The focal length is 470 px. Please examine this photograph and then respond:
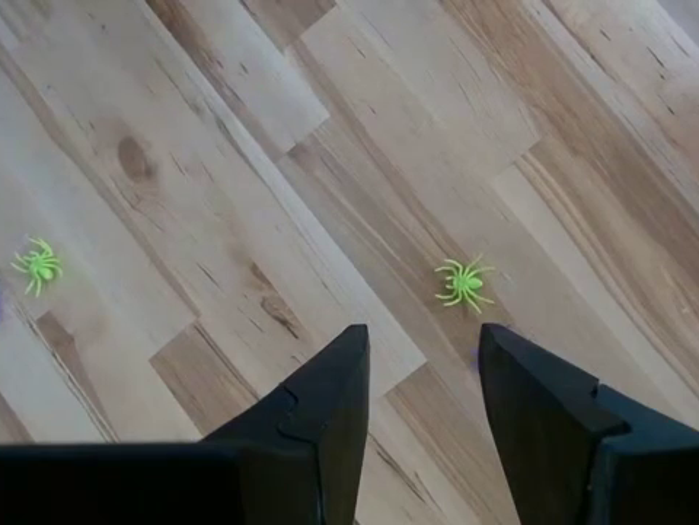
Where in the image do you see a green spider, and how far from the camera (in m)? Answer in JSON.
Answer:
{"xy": [465, 282], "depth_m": 0.260}

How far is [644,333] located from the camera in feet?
0.799

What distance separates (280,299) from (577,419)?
229 millimetres

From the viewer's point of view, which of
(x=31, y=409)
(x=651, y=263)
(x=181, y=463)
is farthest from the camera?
(x=31, y=409)

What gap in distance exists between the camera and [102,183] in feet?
0.987

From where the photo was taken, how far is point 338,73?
27.8cm

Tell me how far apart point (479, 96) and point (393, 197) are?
2.95 inches

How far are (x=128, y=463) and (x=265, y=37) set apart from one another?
29.3 centimetres

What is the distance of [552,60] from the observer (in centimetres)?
25.7

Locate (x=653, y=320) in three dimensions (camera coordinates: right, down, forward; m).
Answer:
(0.165, 0.031, 0.243)

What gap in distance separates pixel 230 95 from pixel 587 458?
0.281m

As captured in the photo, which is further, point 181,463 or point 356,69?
point 356,69

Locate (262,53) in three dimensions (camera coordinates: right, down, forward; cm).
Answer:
(-5.1, -12.5, 28.6)

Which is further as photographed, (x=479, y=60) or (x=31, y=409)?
(x=31, y=409)

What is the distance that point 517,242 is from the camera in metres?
0.257

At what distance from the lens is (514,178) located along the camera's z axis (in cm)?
25.8

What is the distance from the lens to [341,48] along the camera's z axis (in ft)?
0.912

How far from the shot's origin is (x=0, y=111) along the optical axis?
0.315 metres
